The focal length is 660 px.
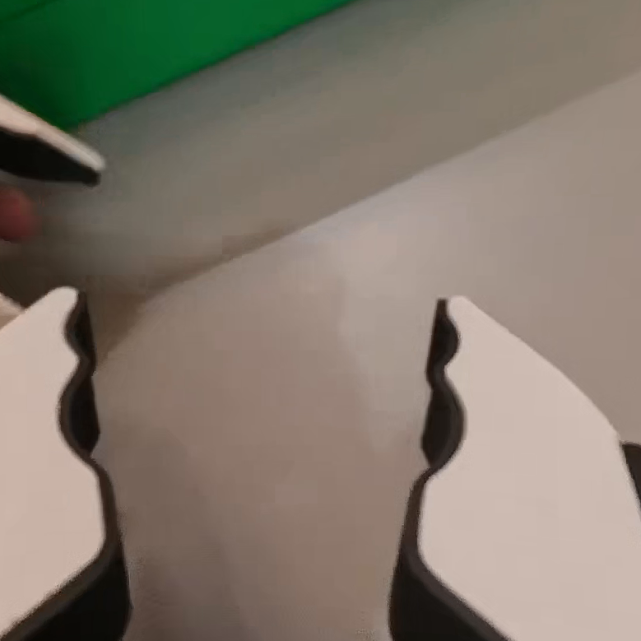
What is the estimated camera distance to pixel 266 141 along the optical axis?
0.231 meters

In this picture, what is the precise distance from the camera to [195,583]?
0.531ft

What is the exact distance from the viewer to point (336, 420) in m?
0.179

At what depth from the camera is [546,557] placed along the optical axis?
0.076 metres
